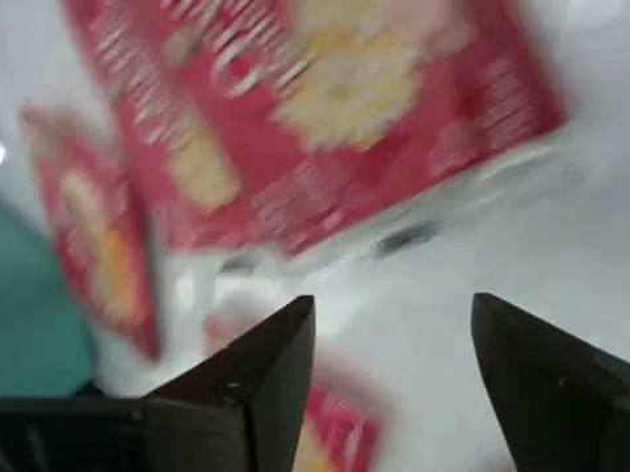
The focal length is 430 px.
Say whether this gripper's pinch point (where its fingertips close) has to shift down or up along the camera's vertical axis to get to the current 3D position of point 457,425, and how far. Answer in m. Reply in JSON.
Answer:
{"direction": "down", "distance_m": 0.053}

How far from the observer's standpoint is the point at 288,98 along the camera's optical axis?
0.420 ft

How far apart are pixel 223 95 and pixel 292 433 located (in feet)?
0.35

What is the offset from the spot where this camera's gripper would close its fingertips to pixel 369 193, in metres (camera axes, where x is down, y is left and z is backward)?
(-0.032, 0.004, -0.017)

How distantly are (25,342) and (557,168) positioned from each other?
38.1cm

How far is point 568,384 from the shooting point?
62mm

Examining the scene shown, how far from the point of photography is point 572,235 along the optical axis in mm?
104

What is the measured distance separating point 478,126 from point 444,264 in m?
0.05

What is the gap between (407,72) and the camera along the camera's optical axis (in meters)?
0.10

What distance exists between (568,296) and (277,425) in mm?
87

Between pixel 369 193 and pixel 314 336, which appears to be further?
pixel 369 193

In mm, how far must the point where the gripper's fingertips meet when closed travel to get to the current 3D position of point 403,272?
40

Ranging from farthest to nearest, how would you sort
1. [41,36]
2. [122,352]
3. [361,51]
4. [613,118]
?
1. [122,352]
2. [41,36]
3. [361,51]
4. [613,118]

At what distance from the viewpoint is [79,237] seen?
0.968 ft

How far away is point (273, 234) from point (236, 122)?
44 millimetres

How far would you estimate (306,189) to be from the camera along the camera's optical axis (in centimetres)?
13.9

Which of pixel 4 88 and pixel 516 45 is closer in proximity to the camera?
pixel 516 45

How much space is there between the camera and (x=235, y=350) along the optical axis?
0.07m

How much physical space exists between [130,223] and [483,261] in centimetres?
19.3

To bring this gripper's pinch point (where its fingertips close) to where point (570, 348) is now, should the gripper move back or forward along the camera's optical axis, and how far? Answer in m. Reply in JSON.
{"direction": "back", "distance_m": 0.038}

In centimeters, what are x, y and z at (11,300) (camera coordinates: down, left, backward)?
(4.9, 22.7, -33.4)

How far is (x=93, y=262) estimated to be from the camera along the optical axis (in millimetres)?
298

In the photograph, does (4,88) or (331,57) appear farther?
(4,88)

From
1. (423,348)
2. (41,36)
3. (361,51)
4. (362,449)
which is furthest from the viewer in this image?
(41,36)

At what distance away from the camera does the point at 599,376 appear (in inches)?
2.35

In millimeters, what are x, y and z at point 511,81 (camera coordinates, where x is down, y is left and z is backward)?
(-36, -46, -95)

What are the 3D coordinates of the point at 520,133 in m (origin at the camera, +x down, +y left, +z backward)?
(-0.025, -0.049, -0.097)
